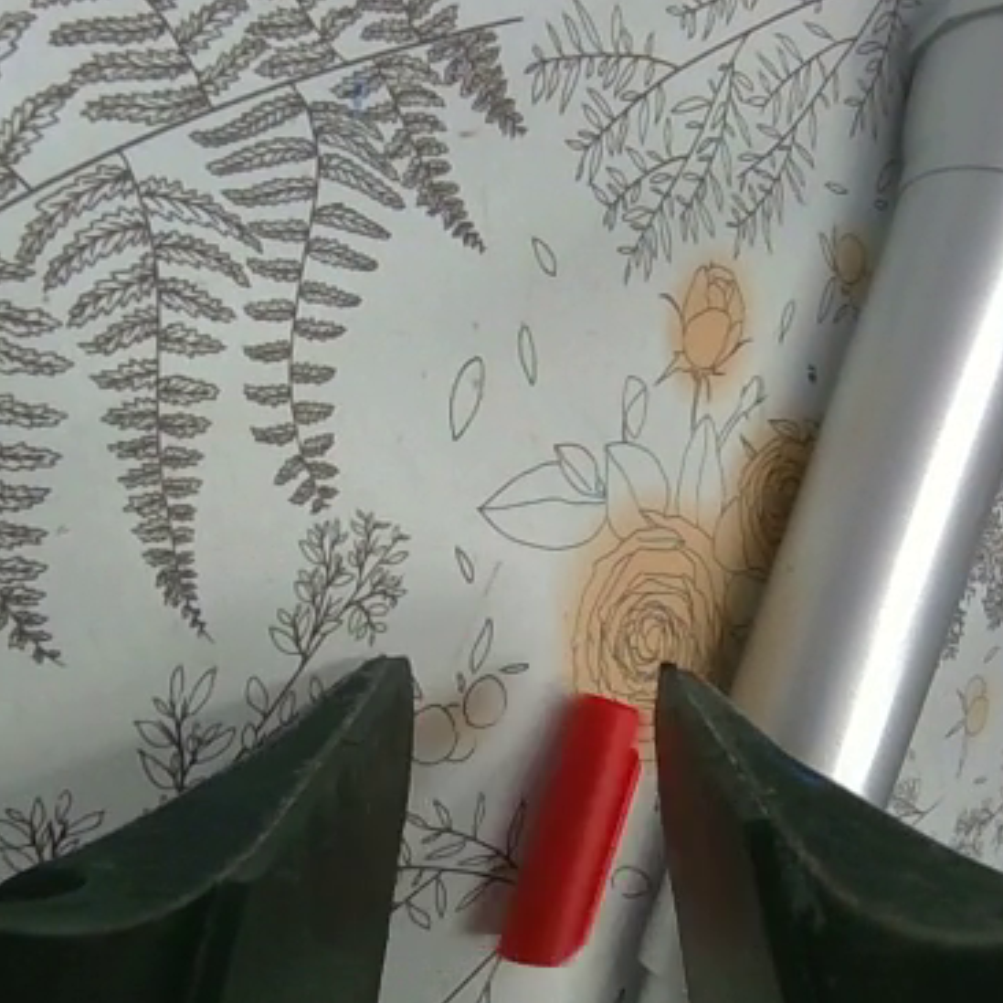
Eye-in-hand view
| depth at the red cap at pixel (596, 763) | 17 centimeters |
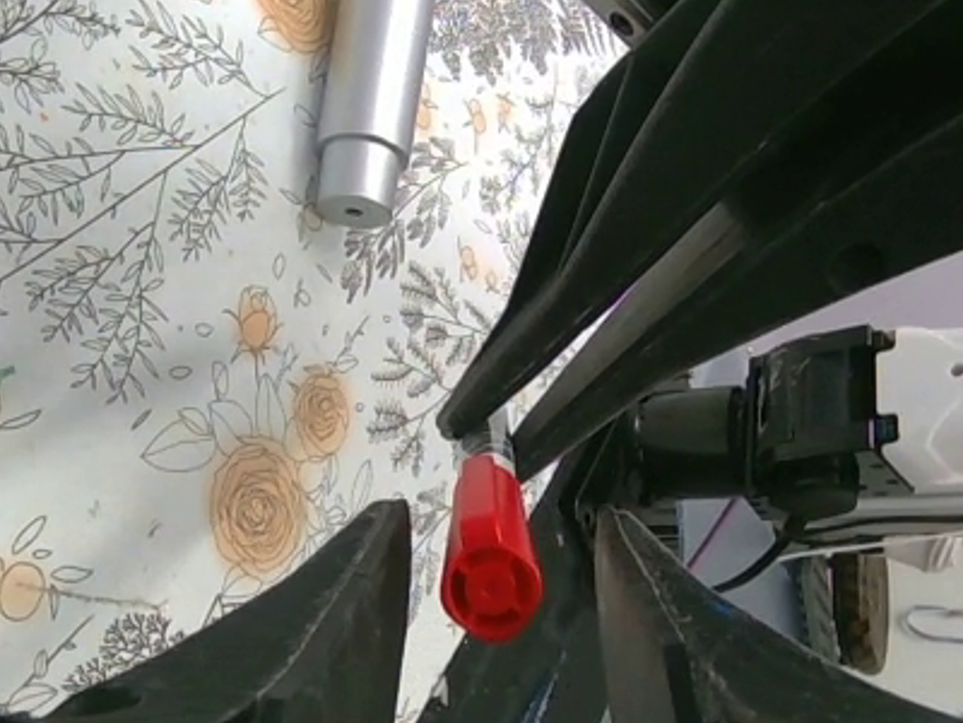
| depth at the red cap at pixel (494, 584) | 12 centimeters |
